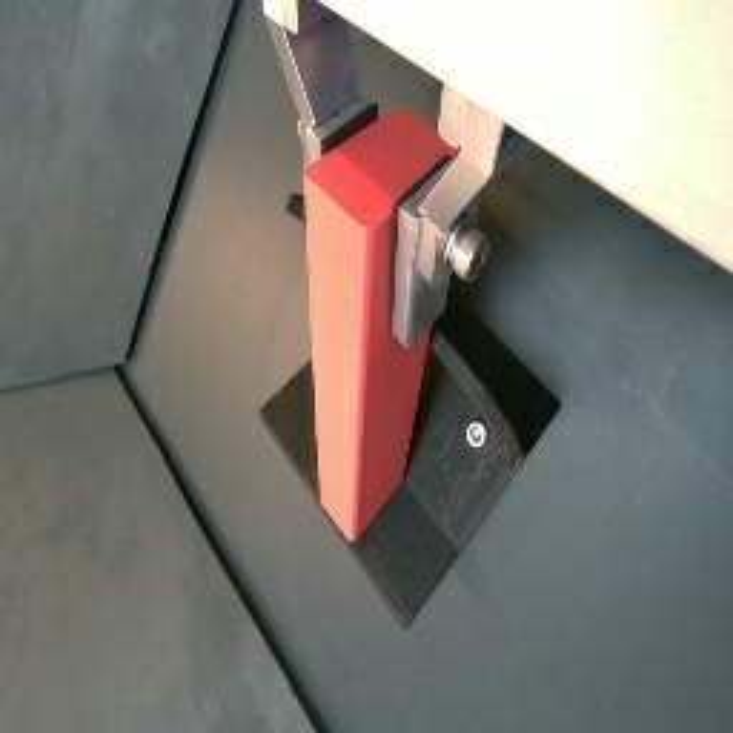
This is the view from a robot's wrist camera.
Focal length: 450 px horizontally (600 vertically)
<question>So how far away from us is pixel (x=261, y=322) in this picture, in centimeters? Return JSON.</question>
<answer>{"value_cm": 30.3}</answer>
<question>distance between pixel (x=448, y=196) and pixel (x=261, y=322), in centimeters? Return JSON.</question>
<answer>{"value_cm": 21.3}</answer>
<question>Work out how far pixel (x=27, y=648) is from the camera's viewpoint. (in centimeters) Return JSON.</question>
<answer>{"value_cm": 31.7}</answer>
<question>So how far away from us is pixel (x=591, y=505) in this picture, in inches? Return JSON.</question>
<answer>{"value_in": 8.0}</answer>
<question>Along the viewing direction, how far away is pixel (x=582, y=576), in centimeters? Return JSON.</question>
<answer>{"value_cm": 20.8}</answer>
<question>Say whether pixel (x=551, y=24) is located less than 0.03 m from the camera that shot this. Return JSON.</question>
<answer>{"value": false}</answer>
